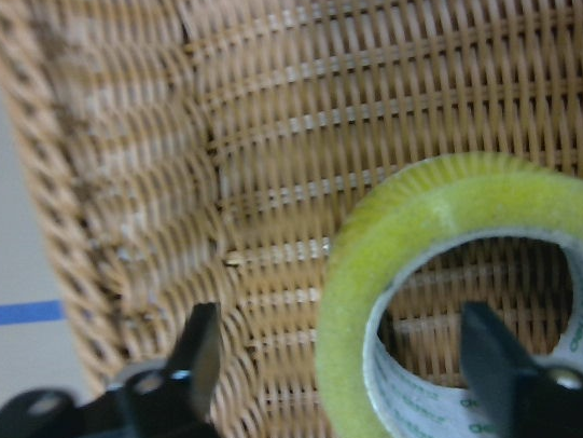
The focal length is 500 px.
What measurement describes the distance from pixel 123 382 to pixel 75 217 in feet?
0.22

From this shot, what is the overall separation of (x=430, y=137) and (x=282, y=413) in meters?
0.13

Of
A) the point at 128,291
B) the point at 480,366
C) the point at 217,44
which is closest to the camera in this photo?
the point at 480,366

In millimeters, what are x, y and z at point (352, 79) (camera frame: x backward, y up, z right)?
(-182, 51, 22)

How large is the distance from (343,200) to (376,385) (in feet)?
0.23

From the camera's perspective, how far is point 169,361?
4.63 inches

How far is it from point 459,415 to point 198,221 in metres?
0.12

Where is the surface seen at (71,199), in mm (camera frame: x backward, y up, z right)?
(-152, 6, -65)

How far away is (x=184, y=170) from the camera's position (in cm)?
18.8

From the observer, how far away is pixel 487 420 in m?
0.18

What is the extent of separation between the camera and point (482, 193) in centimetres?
13.4

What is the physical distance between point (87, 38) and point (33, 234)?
0.10 metres

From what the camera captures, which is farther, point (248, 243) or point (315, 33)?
point (248, 243)

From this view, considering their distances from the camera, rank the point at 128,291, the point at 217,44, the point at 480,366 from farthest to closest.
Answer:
1. the point at 217,44
2. the point at 128,291
3. the point at 480,366

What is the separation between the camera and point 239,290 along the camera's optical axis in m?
0.21

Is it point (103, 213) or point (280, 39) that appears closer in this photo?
point (103, 213)

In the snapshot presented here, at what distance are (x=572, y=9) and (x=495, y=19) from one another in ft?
0.08

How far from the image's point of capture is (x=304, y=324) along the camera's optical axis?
208mm

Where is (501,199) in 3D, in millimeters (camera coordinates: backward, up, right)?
(-134, 5, 56)

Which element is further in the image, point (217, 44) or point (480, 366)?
point (217, 44)

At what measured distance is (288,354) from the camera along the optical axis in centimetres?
21.2

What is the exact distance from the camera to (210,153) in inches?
7.82

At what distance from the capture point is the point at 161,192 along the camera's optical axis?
0.587 ft
